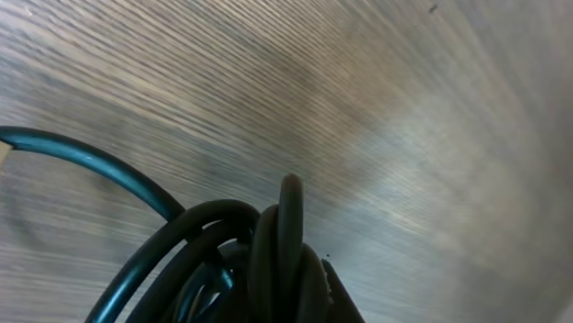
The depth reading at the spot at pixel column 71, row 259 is 17.6 cm.
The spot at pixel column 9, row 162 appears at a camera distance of 14.6 cm.
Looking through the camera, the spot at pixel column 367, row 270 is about 30.6 cm away.
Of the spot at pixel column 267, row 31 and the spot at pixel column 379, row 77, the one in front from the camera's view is the spot at pixel column 267, row 31.
